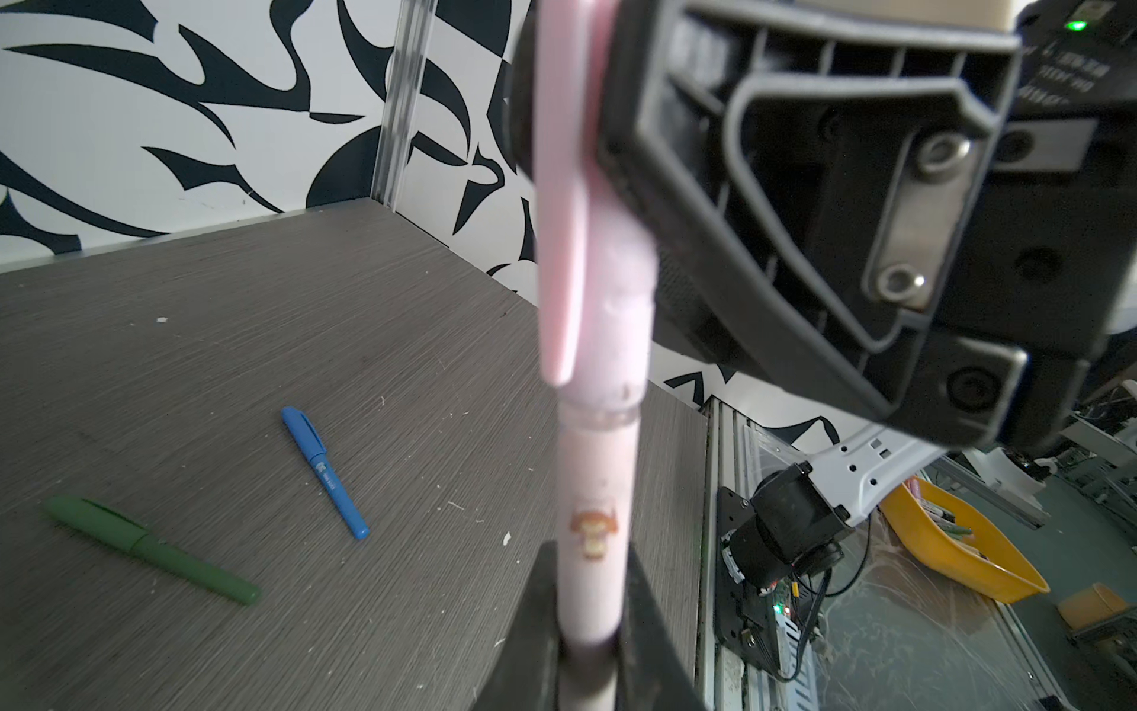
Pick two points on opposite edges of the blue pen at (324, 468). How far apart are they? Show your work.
Actual size ≈ 13.8 cm
Edge pixels: (288, 407), (365, 537)
Size in the image = √((365 − 288)² + (537 − 407)²) = 151 px
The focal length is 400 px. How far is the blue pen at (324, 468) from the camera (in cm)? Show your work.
Distance = focal length × actual size ÷ size in the image = 400 × 13.8 ÷ 151 = 36.6 cm
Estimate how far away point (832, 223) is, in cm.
7.4
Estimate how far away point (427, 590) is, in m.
0.32
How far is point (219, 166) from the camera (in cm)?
50.4
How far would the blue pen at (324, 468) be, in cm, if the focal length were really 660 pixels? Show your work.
Distance = focal length × actual size ÷ size in the image = 660 × 13.8 ÷ 151 = 60.3 cm
